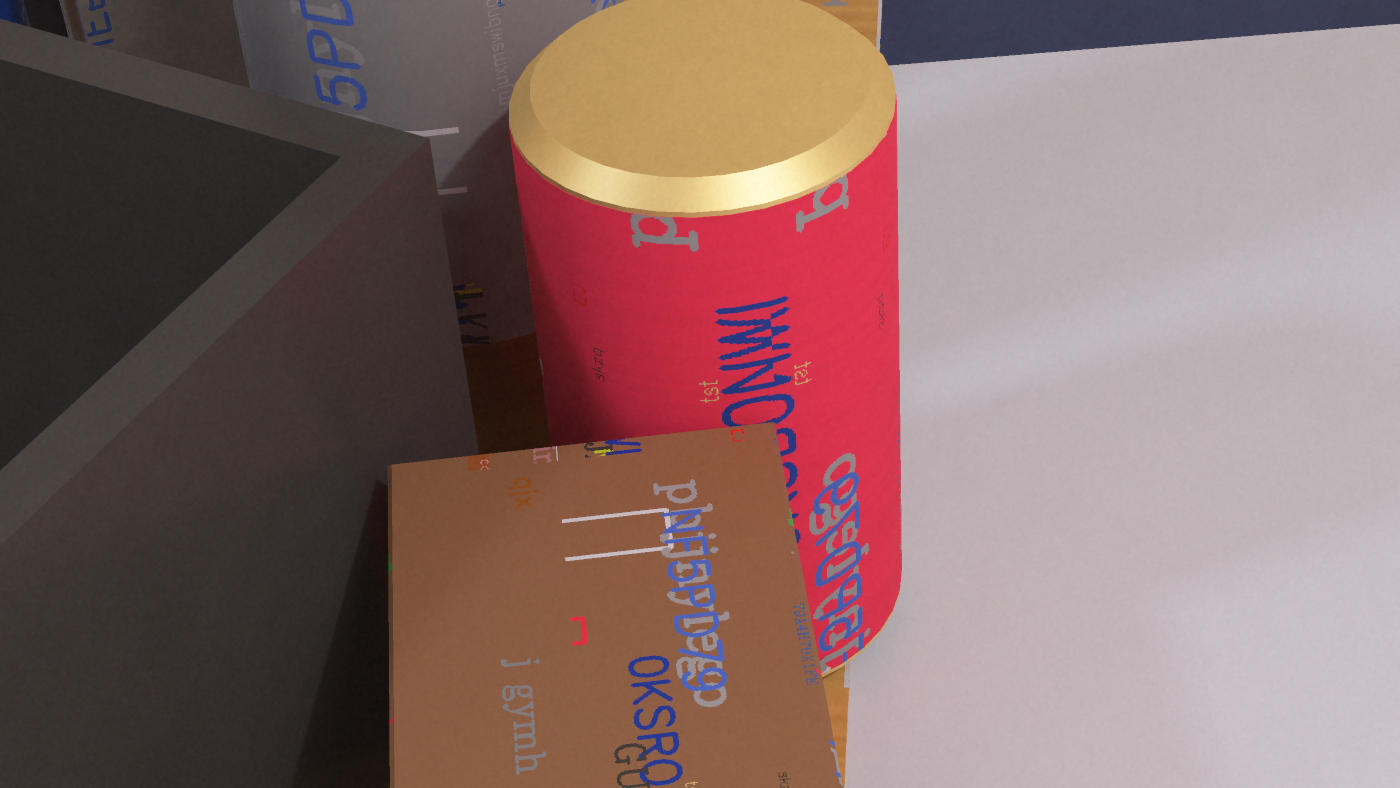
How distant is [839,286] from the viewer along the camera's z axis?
1.383 feet

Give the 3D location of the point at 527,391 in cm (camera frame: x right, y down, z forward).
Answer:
(-3.5, -0.1, 51.4)

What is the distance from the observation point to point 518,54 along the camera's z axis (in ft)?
1.525

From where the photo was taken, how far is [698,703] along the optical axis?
0.381 meters

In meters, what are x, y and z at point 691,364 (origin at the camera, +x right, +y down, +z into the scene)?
(-0.001, -0.005, 0.422)

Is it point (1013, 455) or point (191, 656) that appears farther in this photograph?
point (1013, 455)

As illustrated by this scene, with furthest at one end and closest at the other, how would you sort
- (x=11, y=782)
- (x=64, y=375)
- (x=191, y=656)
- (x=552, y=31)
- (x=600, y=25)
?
(x=64, y=375) > (x=552, y=31) > (x=600, y=25) > (x=191, y=656) > (x=11, y=782)

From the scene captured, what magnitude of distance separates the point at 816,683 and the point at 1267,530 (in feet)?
0.528

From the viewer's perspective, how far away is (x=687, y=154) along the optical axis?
40.7 cm

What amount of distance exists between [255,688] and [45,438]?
7.1 centimetres

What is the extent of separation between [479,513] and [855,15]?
0.937 feet

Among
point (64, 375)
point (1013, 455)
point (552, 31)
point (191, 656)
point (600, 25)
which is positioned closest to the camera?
point (191, 656)

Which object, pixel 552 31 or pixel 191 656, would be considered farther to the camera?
pixel 552 31

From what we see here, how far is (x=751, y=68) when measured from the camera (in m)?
0.425

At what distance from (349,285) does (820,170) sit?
7.9 cm

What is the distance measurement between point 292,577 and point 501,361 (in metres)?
0.100

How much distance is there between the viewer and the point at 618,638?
39.2 centimetres

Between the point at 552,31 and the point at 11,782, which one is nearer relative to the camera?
the point at 11,782

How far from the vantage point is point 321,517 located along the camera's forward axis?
421mm

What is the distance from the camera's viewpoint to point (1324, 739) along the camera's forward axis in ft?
1.530

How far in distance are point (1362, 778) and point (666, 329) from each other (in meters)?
0.156

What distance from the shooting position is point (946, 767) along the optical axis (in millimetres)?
467

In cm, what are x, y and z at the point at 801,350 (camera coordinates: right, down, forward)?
(1.7, -0.7, 42.4)
